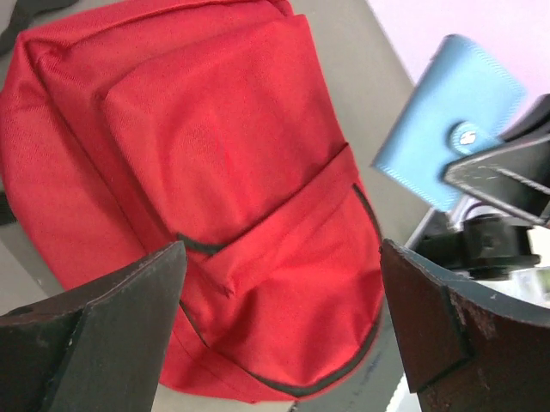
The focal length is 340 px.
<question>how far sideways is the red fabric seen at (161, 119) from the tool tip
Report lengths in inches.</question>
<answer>Just about 3.3 in left.</answer>
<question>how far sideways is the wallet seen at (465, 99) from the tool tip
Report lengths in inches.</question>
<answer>Just about 4.9 in right.</answer>
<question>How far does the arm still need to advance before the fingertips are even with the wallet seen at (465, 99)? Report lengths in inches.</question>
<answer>The wallet seen at (465, 99): 4.9 in.</answer>
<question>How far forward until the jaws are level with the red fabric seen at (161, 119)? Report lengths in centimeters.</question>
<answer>11.4 cm.</answer>
